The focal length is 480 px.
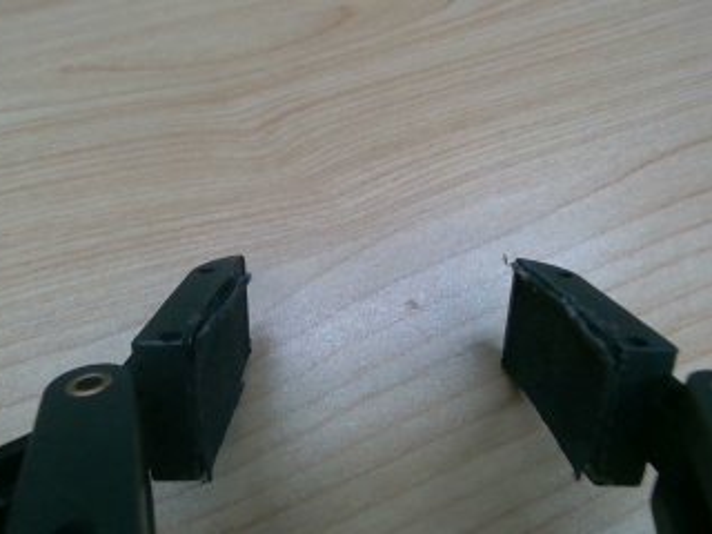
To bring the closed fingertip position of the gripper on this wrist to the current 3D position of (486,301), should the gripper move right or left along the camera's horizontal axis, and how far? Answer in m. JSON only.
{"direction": "right", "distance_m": 0.027}

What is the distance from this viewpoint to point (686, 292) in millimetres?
119

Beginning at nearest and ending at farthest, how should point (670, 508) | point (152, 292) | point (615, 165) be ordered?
point (670, 508) < point (152, 292) < point (615, 165)

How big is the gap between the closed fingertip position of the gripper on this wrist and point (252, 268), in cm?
3.0

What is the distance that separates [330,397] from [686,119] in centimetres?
13.6

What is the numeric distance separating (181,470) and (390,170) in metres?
0.094

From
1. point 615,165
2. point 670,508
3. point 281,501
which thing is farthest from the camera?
point 615,165

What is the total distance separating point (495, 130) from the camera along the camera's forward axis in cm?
14.5

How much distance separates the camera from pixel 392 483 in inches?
3.73

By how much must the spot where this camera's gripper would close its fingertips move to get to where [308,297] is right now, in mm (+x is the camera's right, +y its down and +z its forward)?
(-15, 0, 1)

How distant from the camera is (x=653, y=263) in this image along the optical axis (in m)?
0.123

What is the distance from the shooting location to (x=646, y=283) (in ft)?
0.394

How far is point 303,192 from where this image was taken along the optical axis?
0.130m

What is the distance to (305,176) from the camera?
0.436 ft

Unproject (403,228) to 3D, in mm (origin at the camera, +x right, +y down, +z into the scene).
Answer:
(12, -10, 126)

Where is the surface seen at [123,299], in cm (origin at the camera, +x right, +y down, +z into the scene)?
(-5.5, 0.8, 11.2)

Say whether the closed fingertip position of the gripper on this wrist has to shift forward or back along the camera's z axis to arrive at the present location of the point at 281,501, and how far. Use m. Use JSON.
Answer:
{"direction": "back", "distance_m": 0.022}

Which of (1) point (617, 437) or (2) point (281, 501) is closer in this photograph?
(1) point (617, 437)

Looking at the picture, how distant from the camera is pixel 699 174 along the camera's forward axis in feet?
0.456

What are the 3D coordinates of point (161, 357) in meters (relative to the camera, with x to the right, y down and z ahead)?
(-0.026, 0.012, 0.064)

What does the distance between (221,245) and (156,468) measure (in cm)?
6.3

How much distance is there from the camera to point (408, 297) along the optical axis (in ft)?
0.379

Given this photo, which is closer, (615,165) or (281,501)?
(281,501)

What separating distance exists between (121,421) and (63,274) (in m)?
0.076

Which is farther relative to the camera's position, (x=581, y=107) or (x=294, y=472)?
(x=581, y=107)

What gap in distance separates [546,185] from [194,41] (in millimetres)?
123
